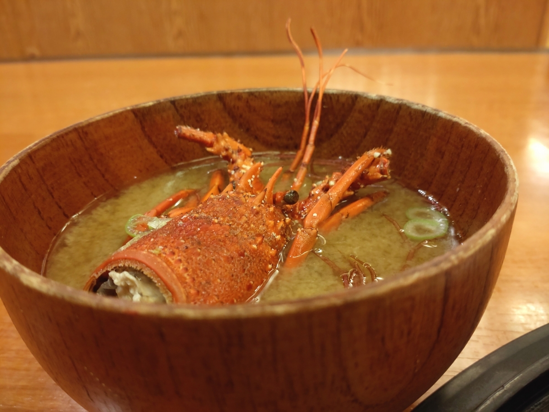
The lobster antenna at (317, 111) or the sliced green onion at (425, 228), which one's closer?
the sliced green onion
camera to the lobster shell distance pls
16.8 centimetres
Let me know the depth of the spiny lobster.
18.4 centimetres
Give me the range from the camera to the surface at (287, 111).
23.0 centimetres
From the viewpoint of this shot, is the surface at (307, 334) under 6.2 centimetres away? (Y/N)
N
